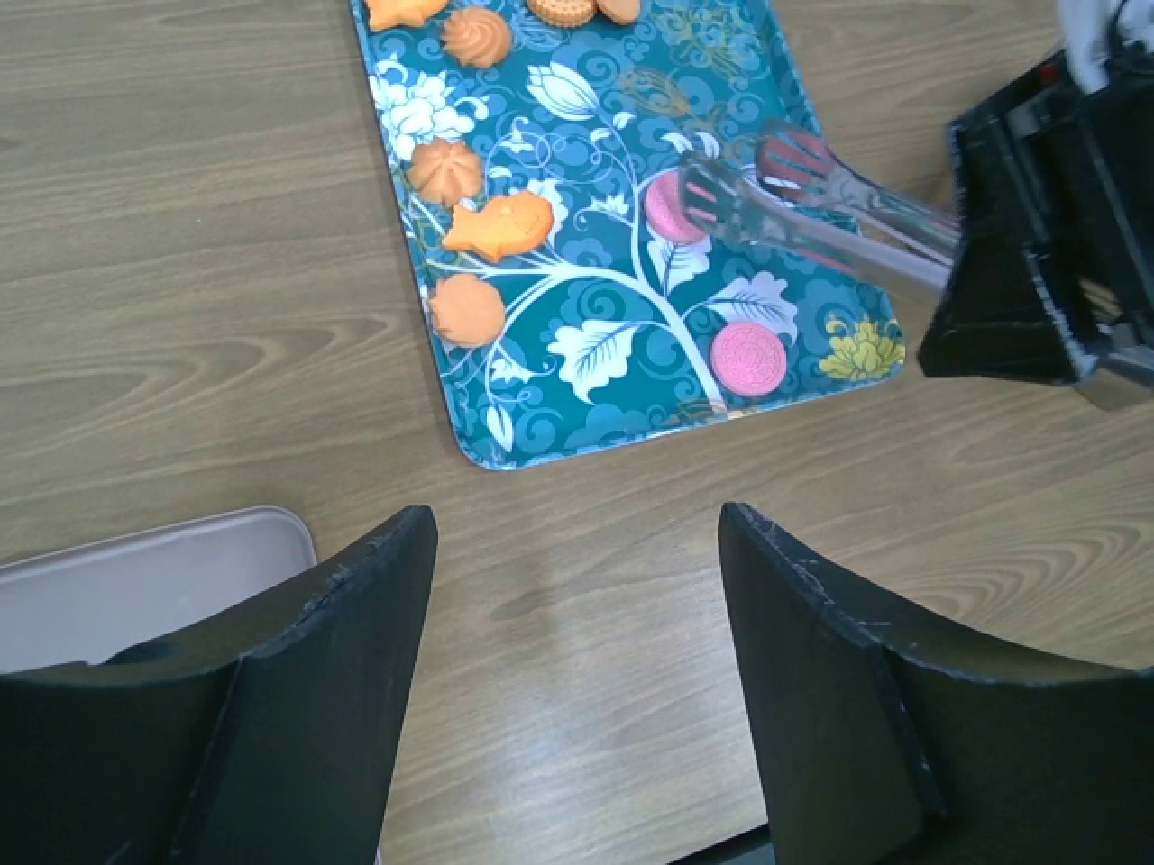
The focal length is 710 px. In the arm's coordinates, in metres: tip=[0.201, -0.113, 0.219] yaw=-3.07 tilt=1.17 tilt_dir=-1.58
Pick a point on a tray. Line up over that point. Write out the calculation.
Tray: pixel (590, 109)
Going straight down, the gripper lands at: (510, 591)
Offset right in the image ≈ 0.043 m
Offset up in the image ≈ 0.286 m
Image right, in the arm's axes = (cos(yaw), sin(yaw)) = (cos(-3.07), sin(-3.07)) = (-0.997, -0.072)
Image up, in the arm's axes = (-sin(yaw), cos(yaw)) = (0.072, -0.997)
Move = offset right × image right + offset up × image up = 0.043 × (-0.997, -0.072) + 0.286 × (0.072, -0.997) = (-0.022, -0.288) m
Target = tip + move = (0.201, -0.113) + (-0.022, -0.288) = (0.179, -0.401) m
Distance to move = √((-0.022)² + (-0.288)²) = 0.289 m
Already lined up (within 0.02 m)? 0.289 ≥ 0.02, so no
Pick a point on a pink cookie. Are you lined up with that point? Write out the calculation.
Pink cookie: pixel (747, 355)
Going straight down, the gripper lands at: (510, 591)
Offset right in the image ≈ 0.130 m
Offset up in the image ≈ 0.129 m
Image right, in the arm's axes = (cos(yaw), sin(yaw)) = (cos(-3.07), sin(-3.07)) = (-0.997, -0.072)
Image up, in the arm's axes = (-sin(yaw), cos(yaw)) = (0.072, -0.997)
Move = offset right × image right + offset up × image up = 0.130 × (-0.997, -0.072) + 0.129 × (0.072, -0.997) = (-0.120, -0.138) m
Target = tip + move = (0.201, -0.113) + (-0.120, -0.138) = (0.081, -0.251) m
Distance to move = √((-0.120)² + (-0.138)²) = 0.183 m
Lined up (within 0.02 m)? 0.183 ≥ 0.02, so no
